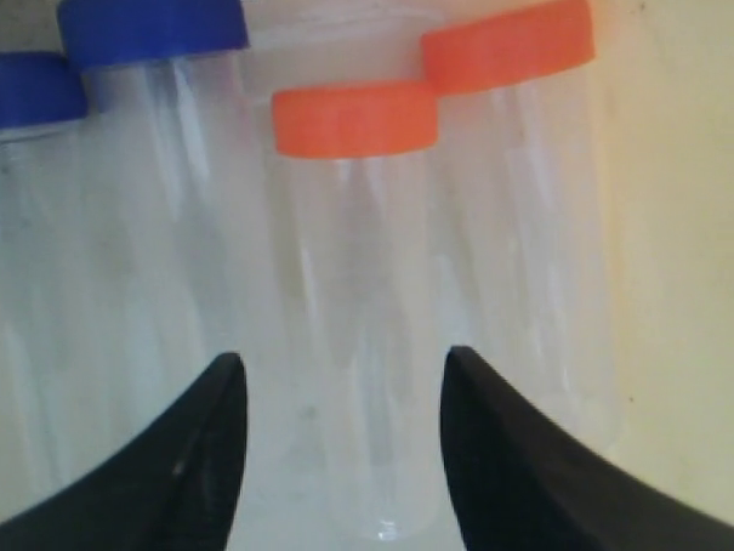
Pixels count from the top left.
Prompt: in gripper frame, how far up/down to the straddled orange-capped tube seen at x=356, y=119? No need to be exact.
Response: up 5cm

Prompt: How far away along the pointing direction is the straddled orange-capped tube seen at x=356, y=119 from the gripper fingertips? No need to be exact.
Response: 3cm

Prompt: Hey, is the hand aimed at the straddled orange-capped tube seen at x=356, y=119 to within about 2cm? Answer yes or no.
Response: no

